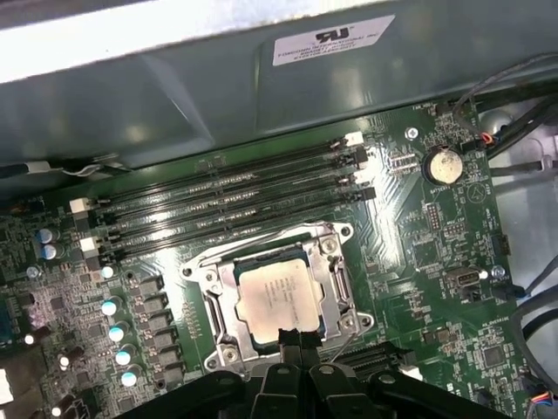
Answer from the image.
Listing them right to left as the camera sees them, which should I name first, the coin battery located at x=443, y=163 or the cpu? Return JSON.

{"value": "the coin battery"}

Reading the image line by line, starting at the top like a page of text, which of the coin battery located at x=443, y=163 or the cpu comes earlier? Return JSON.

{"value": "the coin battery"}

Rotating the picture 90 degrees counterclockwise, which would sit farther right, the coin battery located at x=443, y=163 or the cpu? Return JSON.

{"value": "the cpu"}

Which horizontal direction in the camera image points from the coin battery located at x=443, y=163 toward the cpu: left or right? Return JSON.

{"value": "left"}

